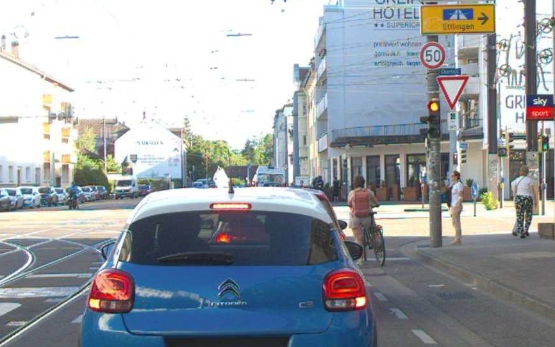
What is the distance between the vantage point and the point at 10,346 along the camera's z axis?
32.9 feet

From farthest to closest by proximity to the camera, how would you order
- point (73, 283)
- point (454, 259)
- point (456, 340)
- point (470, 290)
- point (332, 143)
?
point (332, 143)
point (454, 259)
point (73, 283)
point (470, 290)
point (456, 340)

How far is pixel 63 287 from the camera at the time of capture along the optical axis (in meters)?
15.4

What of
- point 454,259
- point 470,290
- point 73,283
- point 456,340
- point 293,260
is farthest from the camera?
point 454,259

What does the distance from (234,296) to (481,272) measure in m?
10.8

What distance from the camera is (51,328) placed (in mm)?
11143

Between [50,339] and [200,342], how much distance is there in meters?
5.15

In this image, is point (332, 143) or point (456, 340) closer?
point (456, 340)

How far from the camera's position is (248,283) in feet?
18.4

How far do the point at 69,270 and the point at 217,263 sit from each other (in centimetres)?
1306

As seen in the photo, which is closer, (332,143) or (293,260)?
(293,260)

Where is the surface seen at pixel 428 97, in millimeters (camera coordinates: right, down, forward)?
(10884, -5242, 74075)

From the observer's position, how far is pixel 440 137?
6423 centimetres

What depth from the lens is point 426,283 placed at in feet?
53.0

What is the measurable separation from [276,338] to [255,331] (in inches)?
4.9

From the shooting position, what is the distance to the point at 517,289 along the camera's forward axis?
1342 centimetres

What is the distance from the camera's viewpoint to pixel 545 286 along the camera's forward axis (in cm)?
1359

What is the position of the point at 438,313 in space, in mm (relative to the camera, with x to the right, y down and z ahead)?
(1978, 1634, 12610)

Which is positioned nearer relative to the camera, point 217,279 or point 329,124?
point 217,279

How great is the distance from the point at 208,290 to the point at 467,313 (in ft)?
23.8

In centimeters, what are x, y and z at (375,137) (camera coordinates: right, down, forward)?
(647, -225, 6824)

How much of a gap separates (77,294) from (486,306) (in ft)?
18.7

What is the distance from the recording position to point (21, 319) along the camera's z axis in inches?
468
